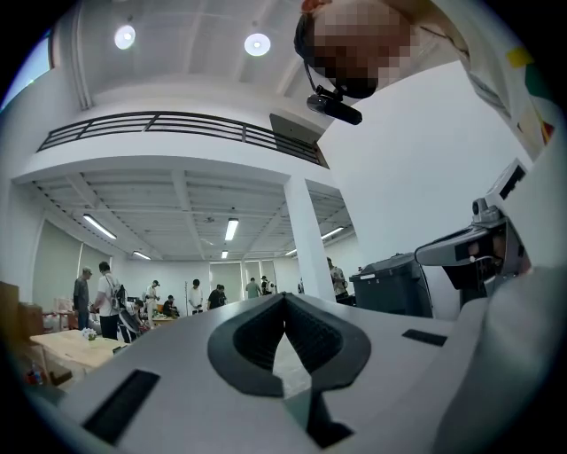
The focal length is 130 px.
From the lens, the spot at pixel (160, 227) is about 9 ft away.
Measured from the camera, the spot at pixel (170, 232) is 10 ft away.
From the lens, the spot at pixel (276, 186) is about 7 ft away.
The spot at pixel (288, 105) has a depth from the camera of 10 ft.
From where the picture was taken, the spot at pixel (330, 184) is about 7 ft away.
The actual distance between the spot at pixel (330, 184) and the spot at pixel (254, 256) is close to 13 ft.
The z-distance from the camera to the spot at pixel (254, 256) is 16 ft.
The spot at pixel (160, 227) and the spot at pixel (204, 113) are 9 ft apart.
